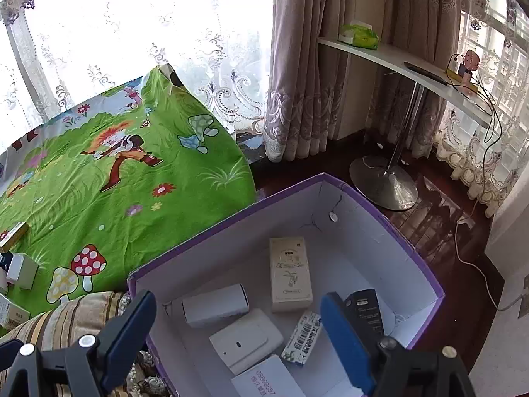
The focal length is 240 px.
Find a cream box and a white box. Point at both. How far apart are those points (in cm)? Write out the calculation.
Cream box: pixel (290, 273), depth ≈ 30.6 cm
White box: pixel (216, 305), depth ≈ 29.8 cm
Difference in the image plane ≈ 10.6 cm
Depth difference = 30.6 - 29.8 = 0.8 cm
Total distance = sqrt(difference in the image plane^2 + depth difference^2) = sqrt(10.6^2 + 0.8^2) = 10.6 cm
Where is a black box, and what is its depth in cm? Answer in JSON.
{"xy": [367, 312], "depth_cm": 27.4}
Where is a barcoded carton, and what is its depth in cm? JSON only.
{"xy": [303, 339], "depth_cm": 27.6}
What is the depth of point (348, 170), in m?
1.22
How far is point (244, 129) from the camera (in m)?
1.13
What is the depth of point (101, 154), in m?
0.43
